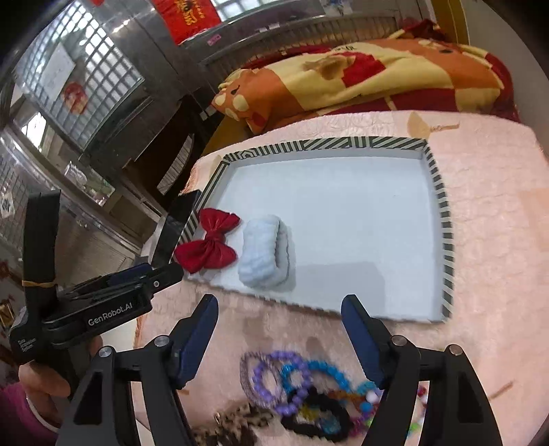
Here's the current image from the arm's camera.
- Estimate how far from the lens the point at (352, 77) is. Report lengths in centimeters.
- Around 25.9 cm.
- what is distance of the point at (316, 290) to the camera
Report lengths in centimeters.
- 20.9 cm or so.
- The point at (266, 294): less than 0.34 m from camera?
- Yes.
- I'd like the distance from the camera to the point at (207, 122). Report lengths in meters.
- Close to 0.663 m.
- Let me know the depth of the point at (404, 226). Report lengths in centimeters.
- The depth is 20.1 cm.
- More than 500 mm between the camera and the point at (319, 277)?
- No.
